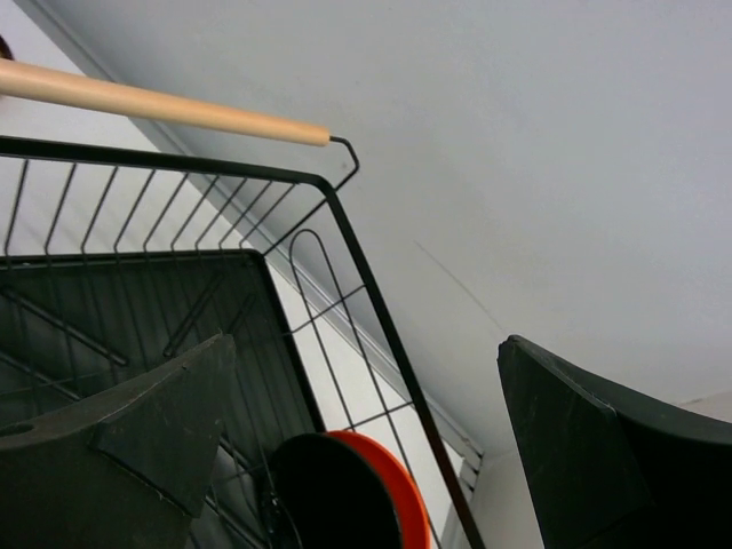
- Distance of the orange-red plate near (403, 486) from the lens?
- Roughly 369 millimeters.
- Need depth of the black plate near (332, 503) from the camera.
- Roughly 380 millimeters.
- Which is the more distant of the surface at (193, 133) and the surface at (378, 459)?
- The surface at (193, 133).
